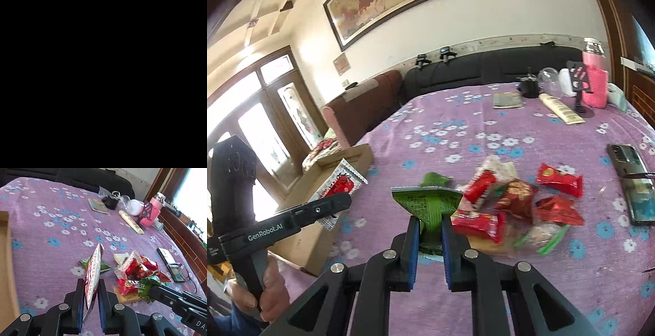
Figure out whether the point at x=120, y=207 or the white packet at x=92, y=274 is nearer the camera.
white packet at x=92, y=274
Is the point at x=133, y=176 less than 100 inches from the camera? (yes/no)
yes
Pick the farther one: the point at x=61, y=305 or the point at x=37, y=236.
point at x=37, y=236
